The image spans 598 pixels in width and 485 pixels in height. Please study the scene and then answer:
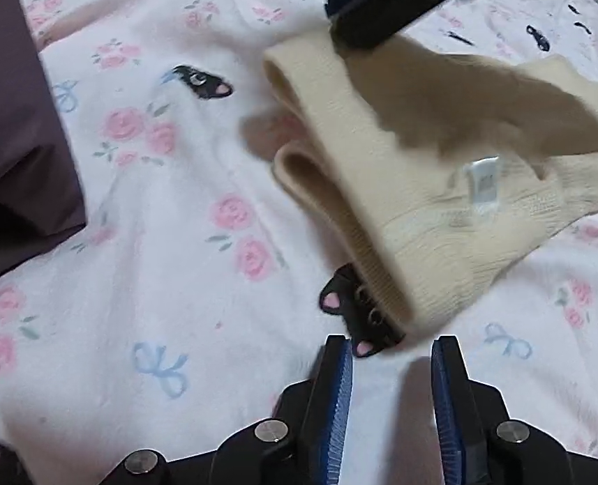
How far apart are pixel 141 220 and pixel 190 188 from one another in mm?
21

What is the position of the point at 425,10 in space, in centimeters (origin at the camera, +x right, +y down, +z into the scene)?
(4.0, -7.9, 12.5)

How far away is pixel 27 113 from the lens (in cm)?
8.8

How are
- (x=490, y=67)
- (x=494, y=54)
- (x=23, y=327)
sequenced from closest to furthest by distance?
(x=23, y=327) < (x=490, y=67) < (x=494, y=54)

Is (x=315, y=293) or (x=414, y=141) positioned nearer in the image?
(x=315, y=293)

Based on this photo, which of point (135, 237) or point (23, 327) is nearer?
point (23, 327)

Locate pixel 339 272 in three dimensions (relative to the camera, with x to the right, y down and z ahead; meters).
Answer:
(0.012, 0.009, 0.132)

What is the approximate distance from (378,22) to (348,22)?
1.1 centimetres

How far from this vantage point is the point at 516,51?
322mm

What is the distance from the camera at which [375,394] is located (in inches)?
4.38

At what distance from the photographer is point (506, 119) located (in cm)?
18.5

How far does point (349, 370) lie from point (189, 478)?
2.01 inches

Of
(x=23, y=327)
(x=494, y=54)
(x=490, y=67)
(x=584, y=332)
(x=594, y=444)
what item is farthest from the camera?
(x=494, y=54)

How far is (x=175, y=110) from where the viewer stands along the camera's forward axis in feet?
0.503

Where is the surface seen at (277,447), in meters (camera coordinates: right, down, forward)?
(-0.006, 0.040, 0.077)

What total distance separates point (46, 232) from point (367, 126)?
0.109 m

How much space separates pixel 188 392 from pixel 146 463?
30 mm

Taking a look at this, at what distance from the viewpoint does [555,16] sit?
18.10 inches

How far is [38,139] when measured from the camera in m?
0.089

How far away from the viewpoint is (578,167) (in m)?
0.178

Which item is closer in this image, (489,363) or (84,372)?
(84,372)

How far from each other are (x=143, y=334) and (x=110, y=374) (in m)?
0.016

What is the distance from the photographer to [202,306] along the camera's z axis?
116 mm
